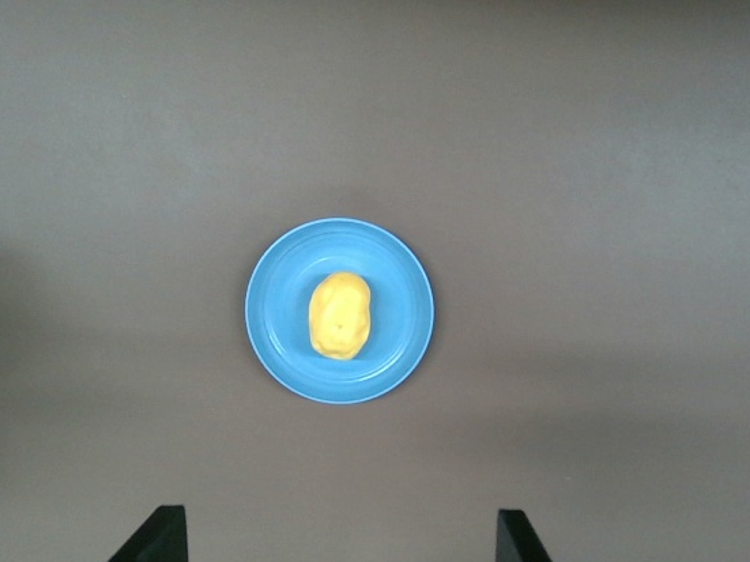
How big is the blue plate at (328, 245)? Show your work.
Actual size ≈ 20.1 cm
Edge pixels: (273, 244), (406, 377)
Size in the image = √((406 - 273)² + (377 - 244)²) = 188 px
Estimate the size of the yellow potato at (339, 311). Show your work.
Actual size ≈ 8.7 cm
Edge pixels: (339, 272), (339, 358)
Size in the image = 358 - 272 = 86 px
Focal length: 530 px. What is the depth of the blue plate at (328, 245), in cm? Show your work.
Depth = focal length × actual size / size in the image = 530 × 20.1 / 188 = 56.7 cm
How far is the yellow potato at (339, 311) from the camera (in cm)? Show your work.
Depth = focal length × actual size / size in the image = 530 × 8.7 / 86 = 53.6 cm
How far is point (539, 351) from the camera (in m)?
0.588
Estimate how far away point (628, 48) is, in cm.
53.5
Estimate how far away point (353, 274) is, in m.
0.544
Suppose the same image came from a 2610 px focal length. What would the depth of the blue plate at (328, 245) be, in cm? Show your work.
Depth = focal length × actual size / size in the image = 2610 × 20.1 / 188 = 279.0 cm
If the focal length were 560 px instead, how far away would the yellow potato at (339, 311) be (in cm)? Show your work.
Depth = focal length × actual size / size in the image = 560 × 8.7 / 86 = 56.7 cm
